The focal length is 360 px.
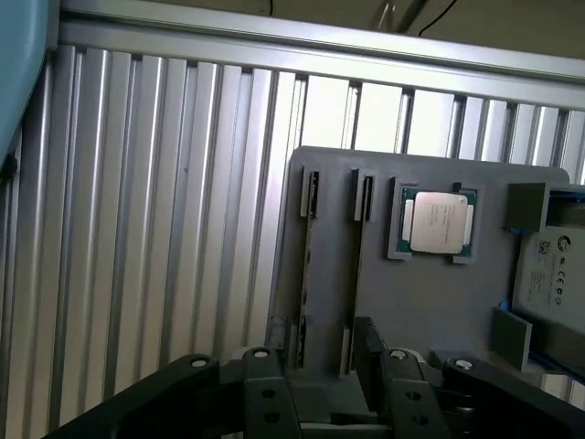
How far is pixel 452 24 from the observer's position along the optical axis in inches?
43.68

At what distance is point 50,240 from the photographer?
10.45 inches

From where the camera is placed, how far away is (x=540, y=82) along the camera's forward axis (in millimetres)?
269

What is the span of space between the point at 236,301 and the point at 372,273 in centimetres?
10.4

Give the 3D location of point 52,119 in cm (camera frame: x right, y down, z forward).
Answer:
(-17.5, -7.6, 26.0)

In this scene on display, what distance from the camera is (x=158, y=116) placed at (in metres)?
0.264

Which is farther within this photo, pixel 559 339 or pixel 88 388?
pixel 88 388

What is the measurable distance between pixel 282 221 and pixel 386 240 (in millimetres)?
77

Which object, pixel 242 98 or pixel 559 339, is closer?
pixel 559 339

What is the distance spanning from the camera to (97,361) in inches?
10.68

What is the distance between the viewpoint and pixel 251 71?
26.4 centimetres

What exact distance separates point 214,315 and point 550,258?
23.5 cm

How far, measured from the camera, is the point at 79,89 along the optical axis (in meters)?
0.261

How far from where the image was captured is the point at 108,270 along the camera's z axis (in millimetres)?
268

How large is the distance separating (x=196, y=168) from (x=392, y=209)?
0.145 meters

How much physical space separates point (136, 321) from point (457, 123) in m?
0.285

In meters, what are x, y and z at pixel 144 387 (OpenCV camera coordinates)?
(-0.036, 0.040, 0.088)

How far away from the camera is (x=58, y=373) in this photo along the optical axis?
0.899ft

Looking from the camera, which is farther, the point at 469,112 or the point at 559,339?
the point at 469,112

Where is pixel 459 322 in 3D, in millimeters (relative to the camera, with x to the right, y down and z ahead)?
(126, 74, 269)

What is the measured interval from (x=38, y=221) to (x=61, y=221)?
0.017m
